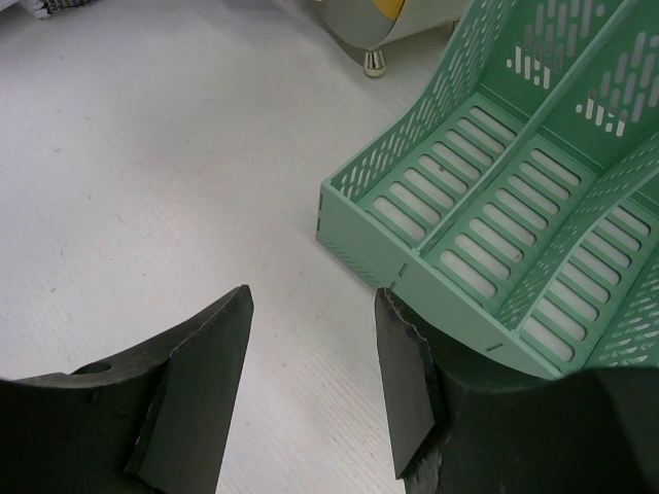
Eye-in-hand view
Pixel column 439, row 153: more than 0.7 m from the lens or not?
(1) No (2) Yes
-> (1) No
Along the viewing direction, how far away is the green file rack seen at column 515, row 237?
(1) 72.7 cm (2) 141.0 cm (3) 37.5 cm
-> (3) 37.5 cm
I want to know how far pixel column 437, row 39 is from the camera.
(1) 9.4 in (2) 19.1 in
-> (2) 19.1 in
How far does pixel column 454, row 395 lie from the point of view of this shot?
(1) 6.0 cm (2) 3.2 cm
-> (1) 6.0 cm
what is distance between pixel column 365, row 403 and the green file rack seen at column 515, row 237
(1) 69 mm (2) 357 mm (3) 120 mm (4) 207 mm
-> (4) 207 mm
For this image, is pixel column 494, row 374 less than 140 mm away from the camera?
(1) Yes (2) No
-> (1) Yes
